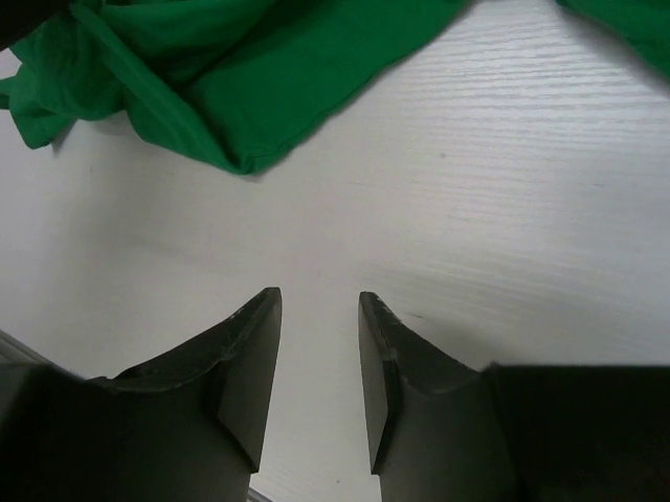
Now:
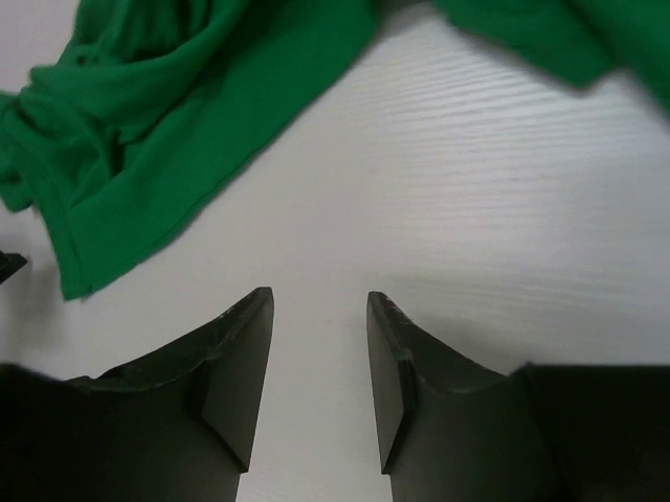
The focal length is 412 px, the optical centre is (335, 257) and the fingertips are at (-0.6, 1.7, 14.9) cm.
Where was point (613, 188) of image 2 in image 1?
out of view
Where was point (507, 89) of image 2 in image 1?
[607, 87]
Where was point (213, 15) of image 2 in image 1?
out of view
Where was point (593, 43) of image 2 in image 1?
out of view
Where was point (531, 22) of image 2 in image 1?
[662, 14]
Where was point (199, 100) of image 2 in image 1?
[264, 51]
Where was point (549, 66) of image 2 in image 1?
[663, 67]
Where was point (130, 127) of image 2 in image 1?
[177, 71]
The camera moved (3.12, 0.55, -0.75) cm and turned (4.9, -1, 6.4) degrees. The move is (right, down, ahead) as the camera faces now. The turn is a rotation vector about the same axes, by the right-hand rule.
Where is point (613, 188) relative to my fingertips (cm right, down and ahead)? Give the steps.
Same point in image 1: out of view, so can't triangulate
Depth by eye ≈ 15.6 cm
Right of the camera ≈ 10.7 cm
Down from the camera ≈ -2.6 cm
From the fingertips = (right, down, depth) − fingertips = (10.7, -2.6, 15.6) − (-0.6, 1.7, 14.9) = (11.3, -4.3, 0.7) cm
Between the fingers? no
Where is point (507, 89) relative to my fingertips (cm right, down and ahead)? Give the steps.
Same point in image 1: (607, 87)
Lens distortion: small
With the camera's turn undone = (607, 87) rotated by (-4.9, 1, -6.4) degrees = (590, 97)
Disparity in x = 590 − 507 = 83 px
Pixels from centre = 590 − 335 = 255 px
Depth = (focal length × move right − pixels from centre × move ahead) / disparity = (412 × 3.12 − 255 × (-0.75)) / 83 = (1285.44 − (-191.25)) / 83 = 1476.69 / 83 = 17.8 cm
Right of the camera ≈ 7.5 cm
Down from the camera ≈ -7.4 cm
From the fingertips = (right, down, depth) − fingertips = (7.5, -7.4, 17.8) − (-0.6, 1.7, 14.9) = (8.1, -9.1, 2.9) cm
Between the fingers? no
